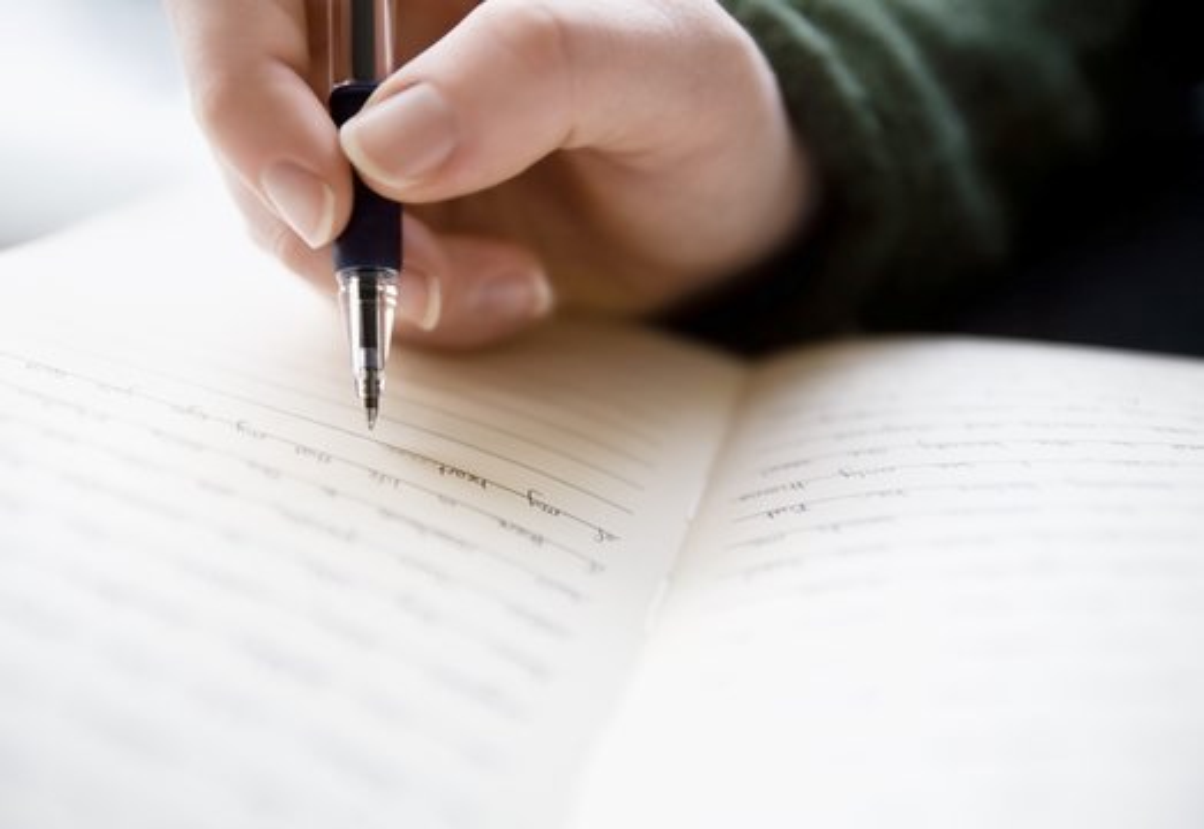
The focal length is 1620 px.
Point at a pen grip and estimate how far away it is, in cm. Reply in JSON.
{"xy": [369, 206], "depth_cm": 25.4}
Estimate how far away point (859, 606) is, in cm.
23.3
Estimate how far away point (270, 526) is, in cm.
23.4
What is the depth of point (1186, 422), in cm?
27.4
